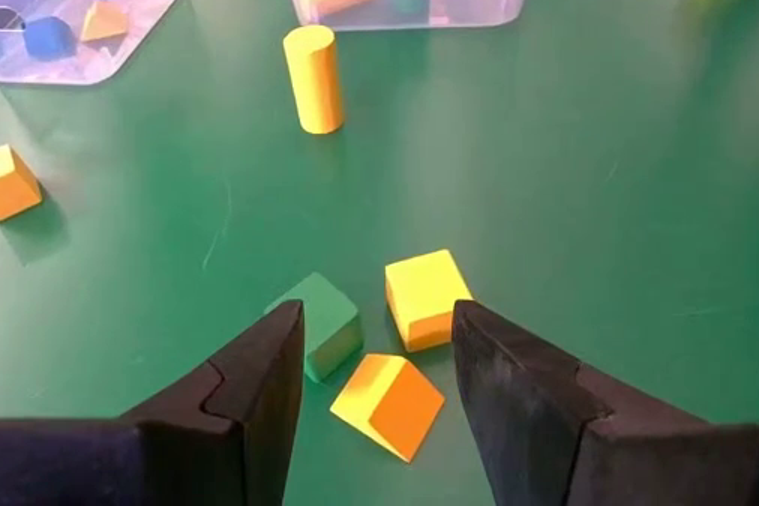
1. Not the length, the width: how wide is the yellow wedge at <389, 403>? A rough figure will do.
4 cm
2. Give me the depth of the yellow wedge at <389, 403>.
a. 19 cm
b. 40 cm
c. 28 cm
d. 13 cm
a
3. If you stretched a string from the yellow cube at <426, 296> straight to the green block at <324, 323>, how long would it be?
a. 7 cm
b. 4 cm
b
